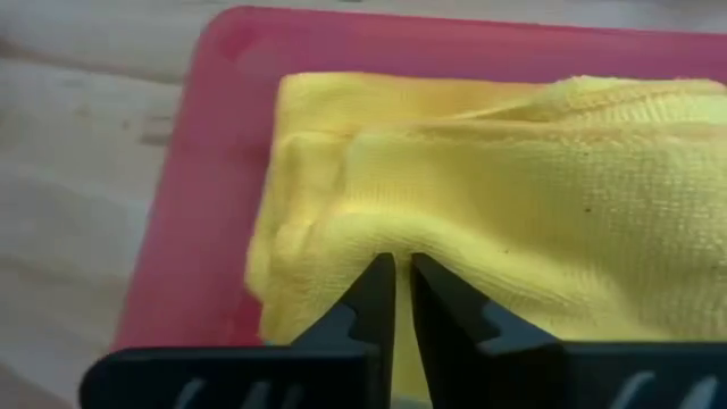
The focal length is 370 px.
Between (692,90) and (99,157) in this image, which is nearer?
(692,90)

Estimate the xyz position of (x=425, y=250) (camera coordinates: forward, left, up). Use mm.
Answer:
(108, -16, -13)

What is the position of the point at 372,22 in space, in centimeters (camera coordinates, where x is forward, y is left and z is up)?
(21.3, -0.1, 10.7)

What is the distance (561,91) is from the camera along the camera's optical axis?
0.11m

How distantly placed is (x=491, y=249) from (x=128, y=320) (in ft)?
0.80

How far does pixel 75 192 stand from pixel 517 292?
31.1cm

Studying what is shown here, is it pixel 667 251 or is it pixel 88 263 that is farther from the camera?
pixel 88 263

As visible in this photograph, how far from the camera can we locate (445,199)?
118mm

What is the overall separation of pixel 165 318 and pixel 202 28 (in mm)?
196

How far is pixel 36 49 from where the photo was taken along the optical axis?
0.997 feet

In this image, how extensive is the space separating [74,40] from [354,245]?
1.078 feet

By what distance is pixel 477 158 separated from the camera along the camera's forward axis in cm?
11.3

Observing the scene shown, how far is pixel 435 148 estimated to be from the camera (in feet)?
0.39

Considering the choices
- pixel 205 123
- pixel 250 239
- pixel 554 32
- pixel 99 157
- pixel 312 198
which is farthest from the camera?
pixel 99 157

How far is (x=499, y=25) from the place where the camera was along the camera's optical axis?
7.49 inches

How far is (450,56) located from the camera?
0.20 metres

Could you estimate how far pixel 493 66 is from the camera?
0.619 ft
